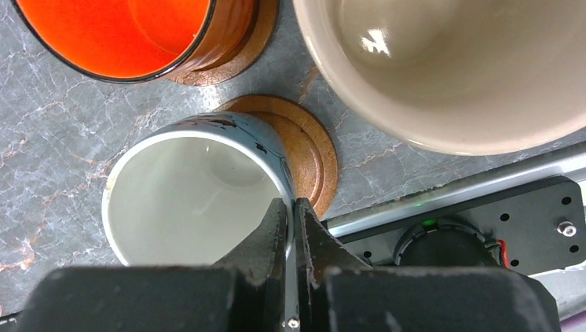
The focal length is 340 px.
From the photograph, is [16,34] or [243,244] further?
[16,34]

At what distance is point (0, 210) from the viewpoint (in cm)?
29.4

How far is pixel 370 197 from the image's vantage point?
0.253 meters

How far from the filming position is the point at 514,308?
1.23 inches

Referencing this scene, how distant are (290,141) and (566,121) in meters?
0.170

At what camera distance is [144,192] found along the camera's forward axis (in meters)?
0.158

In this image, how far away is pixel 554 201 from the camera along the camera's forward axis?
23.1cm

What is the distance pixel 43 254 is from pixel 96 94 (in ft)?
0.543

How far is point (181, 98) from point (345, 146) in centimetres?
12.2

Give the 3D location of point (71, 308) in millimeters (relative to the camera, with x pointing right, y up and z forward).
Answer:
(-21, -13, 32)

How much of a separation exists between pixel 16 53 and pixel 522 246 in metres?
0.394

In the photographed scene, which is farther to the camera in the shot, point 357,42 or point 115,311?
point 357,42

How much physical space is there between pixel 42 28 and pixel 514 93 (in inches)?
7.08

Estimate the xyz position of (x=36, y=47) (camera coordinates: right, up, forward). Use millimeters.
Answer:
(-183, 84, 241)

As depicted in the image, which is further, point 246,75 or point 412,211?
point 412,211

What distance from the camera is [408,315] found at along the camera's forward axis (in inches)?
1.22

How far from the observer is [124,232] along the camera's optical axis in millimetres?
148

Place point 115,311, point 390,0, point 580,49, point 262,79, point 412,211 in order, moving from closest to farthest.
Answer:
point 115,311 → point 580,49 → point 390,0 → point 262,79 → point 412,211

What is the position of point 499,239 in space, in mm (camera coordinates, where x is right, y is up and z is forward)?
(152, -54, 246)

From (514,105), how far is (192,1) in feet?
0.626

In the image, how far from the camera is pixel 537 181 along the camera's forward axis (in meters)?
0.233

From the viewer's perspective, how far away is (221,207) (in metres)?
0.199

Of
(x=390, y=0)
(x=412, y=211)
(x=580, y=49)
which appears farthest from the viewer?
(x=412, y=211)
